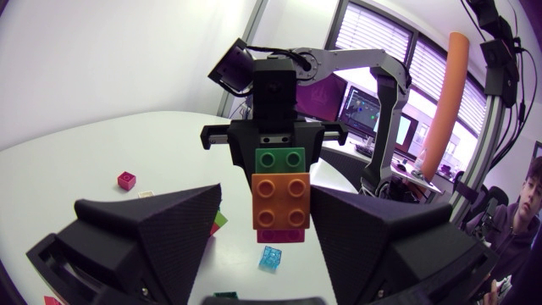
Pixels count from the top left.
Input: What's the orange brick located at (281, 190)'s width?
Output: 0.032m
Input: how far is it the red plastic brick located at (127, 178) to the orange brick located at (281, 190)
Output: 0.379m
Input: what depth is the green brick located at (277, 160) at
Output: 0.121m
